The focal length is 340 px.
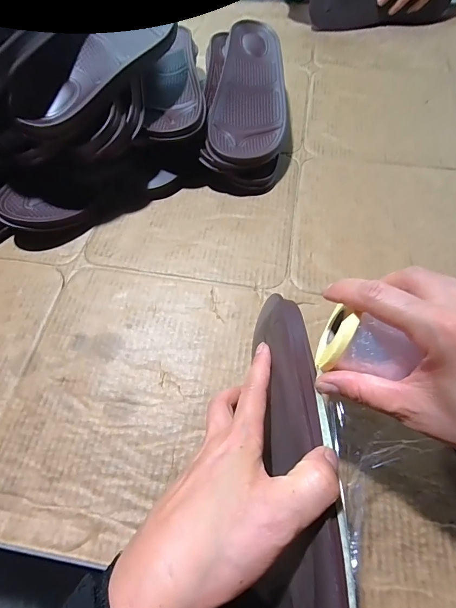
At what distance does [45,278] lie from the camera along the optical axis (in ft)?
1.228

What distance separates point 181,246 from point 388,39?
0.626 m

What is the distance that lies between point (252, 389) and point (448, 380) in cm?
11.8

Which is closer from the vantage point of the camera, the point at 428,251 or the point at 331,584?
the point at 331,584

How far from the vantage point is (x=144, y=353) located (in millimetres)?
328

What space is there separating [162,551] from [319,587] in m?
0.079

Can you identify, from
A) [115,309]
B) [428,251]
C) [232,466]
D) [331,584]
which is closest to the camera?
[331,584]

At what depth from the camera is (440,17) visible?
677mm

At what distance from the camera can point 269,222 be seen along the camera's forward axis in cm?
41.2

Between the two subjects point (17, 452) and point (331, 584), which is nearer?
point (331, 584)

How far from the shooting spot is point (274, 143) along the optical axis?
1.450 ft

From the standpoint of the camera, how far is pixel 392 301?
0.601 feet

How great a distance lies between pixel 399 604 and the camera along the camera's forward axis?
23.7 centimetres

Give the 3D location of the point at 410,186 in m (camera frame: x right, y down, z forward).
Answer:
(0.241, -0.155, 0.443)

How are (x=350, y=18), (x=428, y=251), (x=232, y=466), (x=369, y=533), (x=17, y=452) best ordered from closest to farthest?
1. (x=232, y=466)
2. (x=369, y=533)
3. (x=17, y=452)
4. (x=428, y=251)
5. (x=350, y=18)

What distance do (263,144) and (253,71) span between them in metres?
0.119

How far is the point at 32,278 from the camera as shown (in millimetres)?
375

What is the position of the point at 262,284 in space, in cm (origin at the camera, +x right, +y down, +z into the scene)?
(3.7, -2.1, 36.3)

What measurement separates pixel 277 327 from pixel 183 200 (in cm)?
24.7

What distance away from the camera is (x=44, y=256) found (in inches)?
15.40

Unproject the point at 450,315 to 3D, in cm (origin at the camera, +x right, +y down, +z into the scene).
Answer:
(11.0, 0.6, 16.6)

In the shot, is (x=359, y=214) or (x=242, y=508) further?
(x=359, y=214)

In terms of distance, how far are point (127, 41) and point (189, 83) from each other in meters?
0.092
